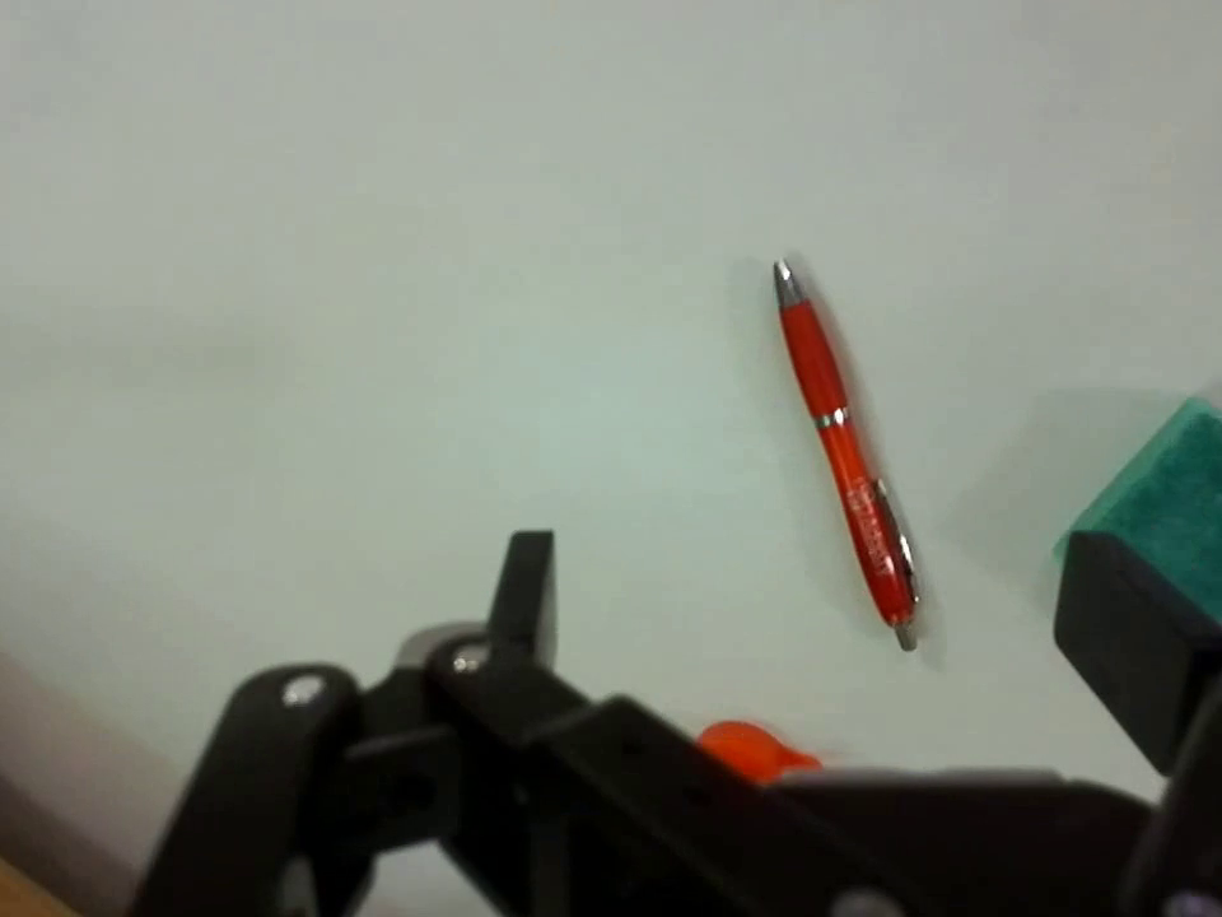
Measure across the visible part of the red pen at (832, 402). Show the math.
Actual size ~ 14.0 cm
Edges: (784, 260), (915, 644)
Size in the image = sqrt((915 - 784)**2 + (644 - 260)**2) = 406 px
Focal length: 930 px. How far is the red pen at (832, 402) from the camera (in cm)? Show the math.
Distance from the camera = focal length * actual size / size in the image = 930 * 14.0 / 406 = 32.1 cm
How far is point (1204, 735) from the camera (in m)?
0.093
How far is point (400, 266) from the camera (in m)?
0.365
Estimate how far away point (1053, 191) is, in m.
0.275
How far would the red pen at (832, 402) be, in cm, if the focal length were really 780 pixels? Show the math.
Distance from the camera = focal length * actual size / size in the image = 780 * 14.0 / 406 = 26.9 cm
